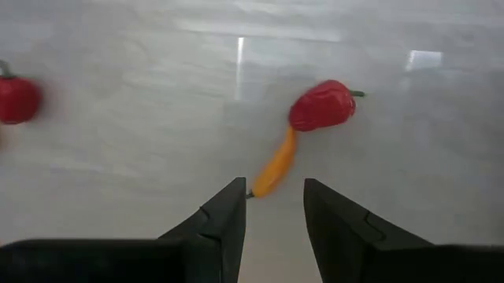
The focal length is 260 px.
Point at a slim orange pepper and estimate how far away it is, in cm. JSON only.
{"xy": [275, 170], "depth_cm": 17.4}
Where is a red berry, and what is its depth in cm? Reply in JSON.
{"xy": [322, 105], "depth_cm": 15.1}
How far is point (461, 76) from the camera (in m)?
0.16
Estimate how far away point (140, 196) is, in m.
0.20
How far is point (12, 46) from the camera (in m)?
0.19
